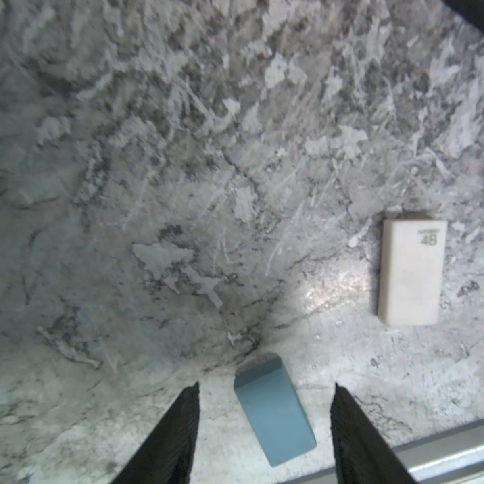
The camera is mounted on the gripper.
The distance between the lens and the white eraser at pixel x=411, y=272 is 11.6 centimetres.
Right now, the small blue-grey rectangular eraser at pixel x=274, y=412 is 3.6 centimetres from the gripper tips.
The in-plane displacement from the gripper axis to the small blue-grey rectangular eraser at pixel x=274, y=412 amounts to 0.6 centimetres to the right and 3.1 centimetres down.
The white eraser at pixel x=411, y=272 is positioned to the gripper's right.
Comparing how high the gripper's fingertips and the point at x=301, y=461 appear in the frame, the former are higher.
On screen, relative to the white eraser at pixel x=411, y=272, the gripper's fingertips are lower.
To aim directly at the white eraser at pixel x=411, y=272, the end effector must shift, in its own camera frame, up.
